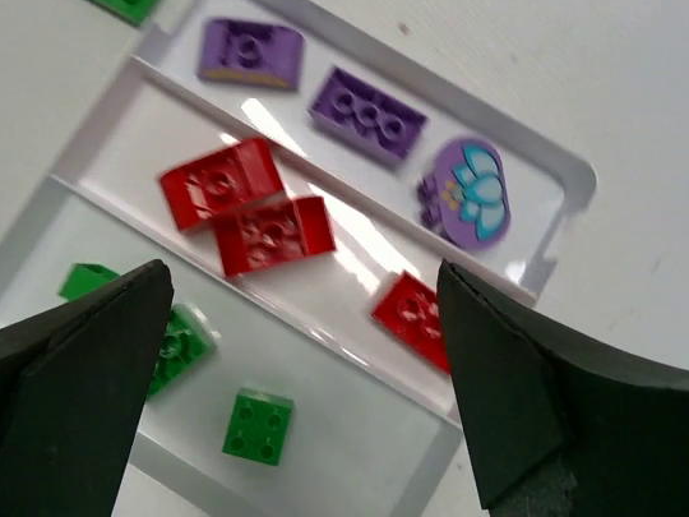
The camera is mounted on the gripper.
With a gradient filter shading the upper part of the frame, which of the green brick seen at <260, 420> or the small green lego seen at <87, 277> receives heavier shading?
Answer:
The small green lego.
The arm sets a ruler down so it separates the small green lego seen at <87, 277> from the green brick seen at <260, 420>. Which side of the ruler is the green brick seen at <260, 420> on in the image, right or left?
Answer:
Right.
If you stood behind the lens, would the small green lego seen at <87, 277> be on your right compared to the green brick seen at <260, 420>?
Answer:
No.
